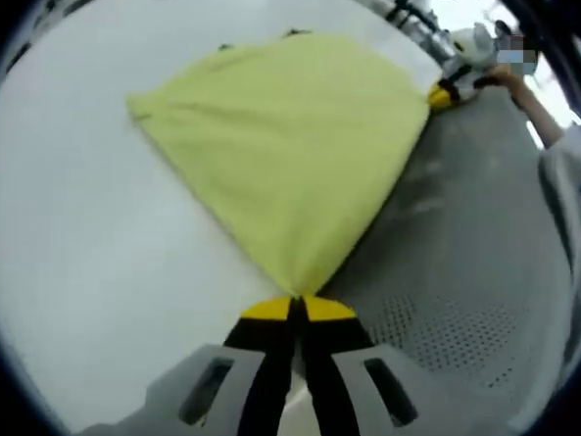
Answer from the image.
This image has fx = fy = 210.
What's the camera's distance to the yellow-green garment located at <288, 148>?
(a) 99 mm
(b) 148 mm
(c) 67 mm
(b)

Range to point <188, 144>?
(a) 127 mm
(b) 213 mm
(c) 45 mm
(d) 76 mm
(a)

Going by depth from the camera, is point <138, 286> the nearer one relative to point <181, 113>?
(a) Yes
(b) No
(a)

Compare point <221, 255> with point <279, 91>: which one is closer to the camera?
(a) point <279, 91>
(b) point <221, 255>
(b)

What's the range from the camera to point <296, 366>?
(a) 75 mm
(b) 172 mm
(c) 114 mm
(c)

Camera-to-point <216, 171> range?
(a) 129 mm
(b) 81 mm
(a)

